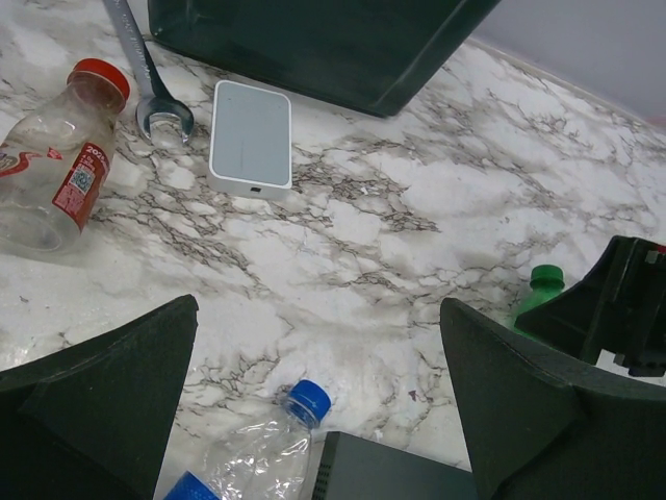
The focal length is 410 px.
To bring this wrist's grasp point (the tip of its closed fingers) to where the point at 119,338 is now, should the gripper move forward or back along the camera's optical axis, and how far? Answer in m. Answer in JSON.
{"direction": "back", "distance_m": 0.047}

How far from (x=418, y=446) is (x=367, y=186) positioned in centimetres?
24.0

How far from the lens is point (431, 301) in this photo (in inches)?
15.30

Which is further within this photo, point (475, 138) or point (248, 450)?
point (475, 138)

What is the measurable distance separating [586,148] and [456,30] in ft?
1.253

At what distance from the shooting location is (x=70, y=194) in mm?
246

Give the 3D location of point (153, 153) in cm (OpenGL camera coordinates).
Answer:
(-15.1, 8.4, -33.5)

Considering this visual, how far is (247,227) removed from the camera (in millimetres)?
343

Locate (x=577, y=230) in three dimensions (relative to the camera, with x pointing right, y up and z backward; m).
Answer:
(0.308, 0.031, -0.519)

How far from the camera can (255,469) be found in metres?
0.279

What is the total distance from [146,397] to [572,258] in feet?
1.688

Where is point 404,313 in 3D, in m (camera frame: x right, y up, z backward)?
(0.062, -0.053, -0.372)

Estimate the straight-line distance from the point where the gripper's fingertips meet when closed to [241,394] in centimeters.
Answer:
17.7

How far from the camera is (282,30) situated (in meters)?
0.346

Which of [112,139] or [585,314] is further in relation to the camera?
[585,314]

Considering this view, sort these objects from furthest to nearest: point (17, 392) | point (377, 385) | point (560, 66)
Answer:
point (560, 66) → point (377, 385) → point (17, 392)

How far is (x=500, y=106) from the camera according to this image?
0.555 metres

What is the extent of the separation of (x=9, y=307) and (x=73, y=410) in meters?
0.239

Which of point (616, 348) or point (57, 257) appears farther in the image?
point (616, 348)

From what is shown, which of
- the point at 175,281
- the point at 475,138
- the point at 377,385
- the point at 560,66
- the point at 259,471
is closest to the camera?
the point at 259,471

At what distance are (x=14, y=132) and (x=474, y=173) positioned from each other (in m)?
0.433

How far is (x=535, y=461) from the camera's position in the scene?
0.079 metres

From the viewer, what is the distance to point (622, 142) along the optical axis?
0.653 metres

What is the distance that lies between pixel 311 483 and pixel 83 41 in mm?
405

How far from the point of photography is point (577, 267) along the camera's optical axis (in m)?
0.491

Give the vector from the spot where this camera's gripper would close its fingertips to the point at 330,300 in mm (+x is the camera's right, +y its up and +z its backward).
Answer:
(2, -20, -199)

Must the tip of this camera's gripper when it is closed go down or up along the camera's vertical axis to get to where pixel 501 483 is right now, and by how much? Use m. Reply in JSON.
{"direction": "down", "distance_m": 0.036}
